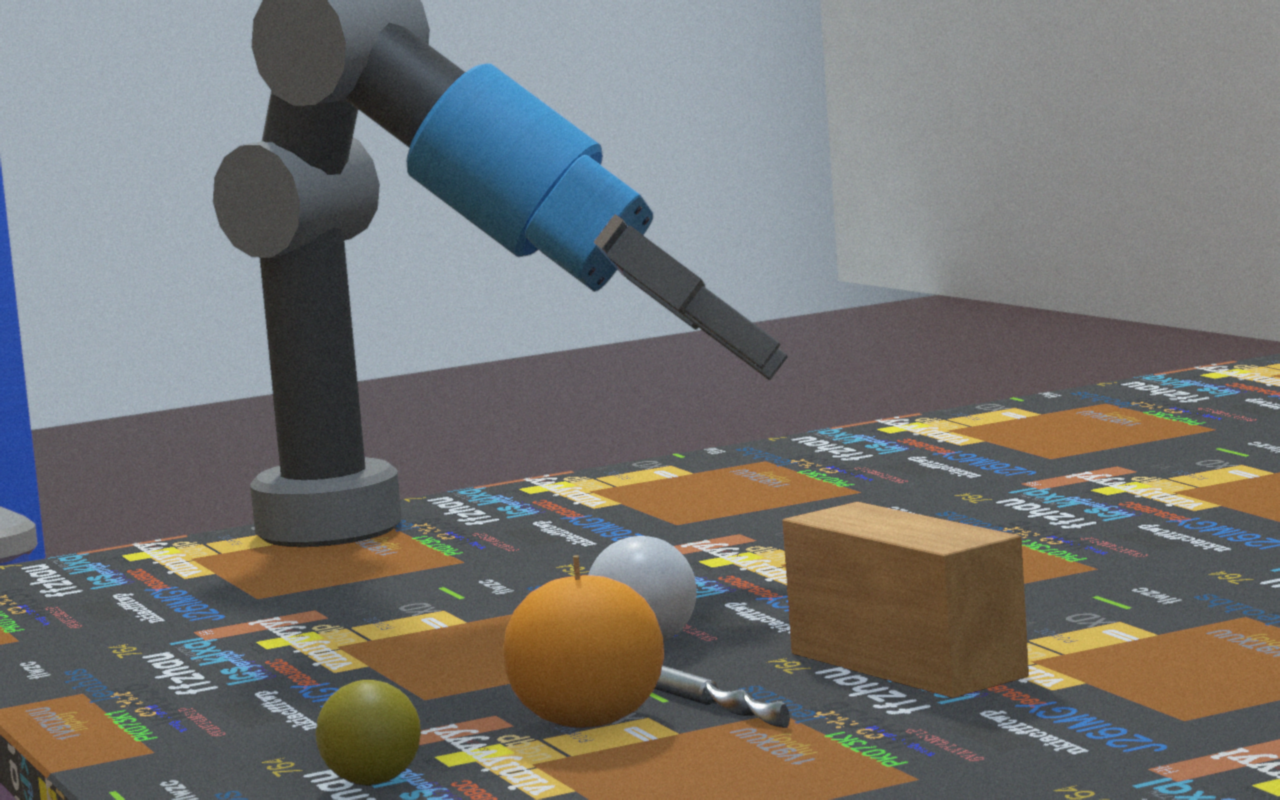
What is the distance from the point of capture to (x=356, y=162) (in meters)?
1.725

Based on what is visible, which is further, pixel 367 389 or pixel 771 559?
pixel 367 389

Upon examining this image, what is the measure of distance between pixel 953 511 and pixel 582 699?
436 millimetres

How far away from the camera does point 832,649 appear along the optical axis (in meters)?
1.400

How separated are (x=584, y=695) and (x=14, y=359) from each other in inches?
110.60

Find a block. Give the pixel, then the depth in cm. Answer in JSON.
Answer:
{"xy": [907, 598], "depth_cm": 134.9}

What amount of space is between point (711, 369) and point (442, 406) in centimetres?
54.0

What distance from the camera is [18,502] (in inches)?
158.50

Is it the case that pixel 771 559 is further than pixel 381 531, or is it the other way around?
pixel 381 531

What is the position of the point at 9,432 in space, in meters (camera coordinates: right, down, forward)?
(-0.809, 0.042, 4.009)

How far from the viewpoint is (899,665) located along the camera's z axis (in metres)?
1.362

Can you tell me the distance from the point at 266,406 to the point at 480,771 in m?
4.735

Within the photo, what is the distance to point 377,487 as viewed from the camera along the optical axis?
173.0 cm

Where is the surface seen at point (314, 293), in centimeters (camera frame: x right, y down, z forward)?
(-17.9, -5.8, 171.4)

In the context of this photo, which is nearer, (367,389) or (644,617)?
(644,617)

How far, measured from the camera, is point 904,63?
6688mm

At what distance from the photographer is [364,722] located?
1254mm

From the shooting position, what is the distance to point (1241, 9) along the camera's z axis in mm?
5780
